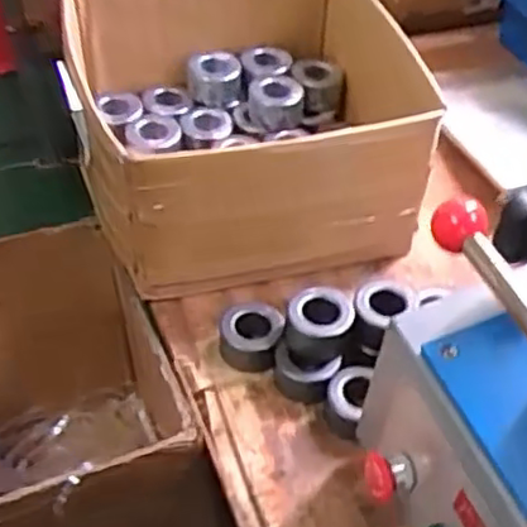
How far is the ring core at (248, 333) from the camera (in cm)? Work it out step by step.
Edges: (252, 302), (252, 373)
True size ≈ 6.8 cm
Size in the image = 373 − 302 = 71 px
Focal length ≈ 780 px
Depth = focal length × true size ÷ size in the image = 780 × 6.8 ÷ 71 = 74.7 cm
